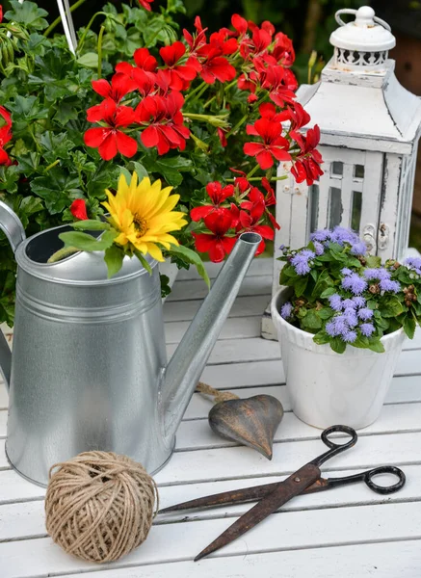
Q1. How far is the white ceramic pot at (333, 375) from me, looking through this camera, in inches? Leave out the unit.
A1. 47.4

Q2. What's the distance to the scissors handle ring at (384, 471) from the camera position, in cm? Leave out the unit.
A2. 116.8

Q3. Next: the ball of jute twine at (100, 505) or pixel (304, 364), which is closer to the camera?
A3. ball of jute twine at (100, 505)

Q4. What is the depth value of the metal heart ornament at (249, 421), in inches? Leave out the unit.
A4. 47.0

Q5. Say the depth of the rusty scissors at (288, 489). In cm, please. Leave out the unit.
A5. 113.6

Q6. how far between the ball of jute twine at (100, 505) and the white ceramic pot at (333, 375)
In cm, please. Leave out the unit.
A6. 26.3

